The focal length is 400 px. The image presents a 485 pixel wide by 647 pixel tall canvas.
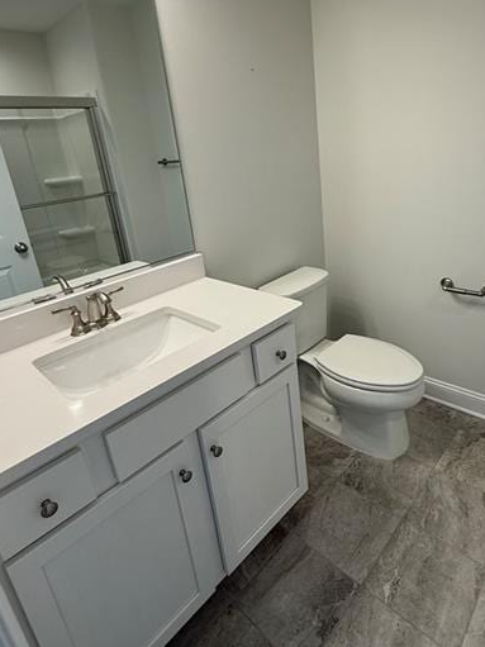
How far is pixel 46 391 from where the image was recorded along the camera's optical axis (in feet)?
3.21

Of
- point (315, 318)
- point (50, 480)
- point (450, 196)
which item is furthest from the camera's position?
point (315, 318)

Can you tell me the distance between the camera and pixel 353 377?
1.59 meters

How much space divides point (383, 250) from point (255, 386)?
3.69 ft

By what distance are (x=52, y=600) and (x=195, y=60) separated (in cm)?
161

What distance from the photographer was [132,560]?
3.36 ft

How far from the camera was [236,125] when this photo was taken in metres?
1.59

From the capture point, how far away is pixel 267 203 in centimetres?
180

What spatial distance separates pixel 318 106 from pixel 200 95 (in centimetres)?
72

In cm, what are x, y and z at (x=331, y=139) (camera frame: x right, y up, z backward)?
(45, 93, -189)

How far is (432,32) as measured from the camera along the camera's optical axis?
1.38 m

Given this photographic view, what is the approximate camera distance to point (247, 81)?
5.16 feet

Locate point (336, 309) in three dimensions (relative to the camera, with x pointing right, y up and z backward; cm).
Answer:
(55, 9, -228)

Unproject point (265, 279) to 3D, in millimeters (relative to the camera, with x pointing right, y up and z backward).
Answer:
(118, 225, -1905)

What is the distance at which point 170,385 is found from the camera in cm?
96

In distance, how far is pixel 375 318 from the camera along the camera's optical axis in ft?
6.94

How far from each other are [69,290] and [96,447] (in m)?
0.59

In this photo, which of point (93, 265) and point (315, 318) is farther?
point (315, 318)

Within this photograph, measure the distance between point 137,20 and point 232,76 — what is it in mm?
402

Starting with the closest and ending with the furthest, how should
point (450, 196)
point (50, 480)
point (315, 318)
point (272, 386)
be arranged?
point (50, 480) < point (272, 386) < point (450, 196) < point (315, 318)

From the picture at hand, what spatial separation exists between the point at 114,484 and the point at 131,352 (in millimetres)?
462

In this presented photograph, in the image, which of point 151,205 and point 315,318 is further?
point 315,318

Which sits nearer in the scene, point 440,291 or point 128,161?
point 128,161
